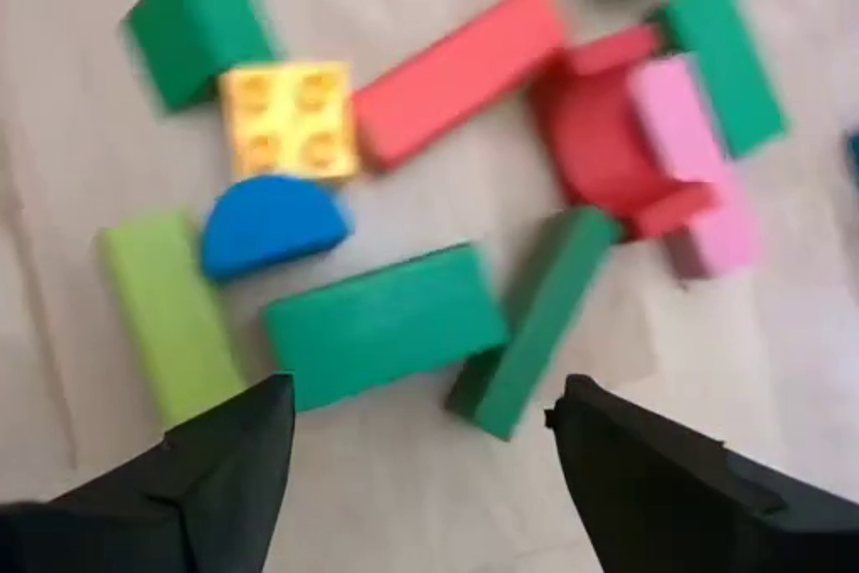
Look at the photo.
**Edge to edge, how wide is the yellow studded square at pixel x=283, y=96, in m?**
0.034 m

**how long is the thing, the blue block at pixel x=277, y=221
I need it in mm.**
35 mm

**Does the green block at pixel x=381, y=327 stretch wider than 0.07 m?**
no

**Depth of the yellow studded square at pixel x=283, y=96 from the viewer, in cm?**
14.9 cm

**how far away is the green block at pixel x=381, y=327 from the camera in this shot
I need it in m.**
0.143 m

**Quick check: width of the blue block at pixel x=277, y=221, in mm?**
23 mm

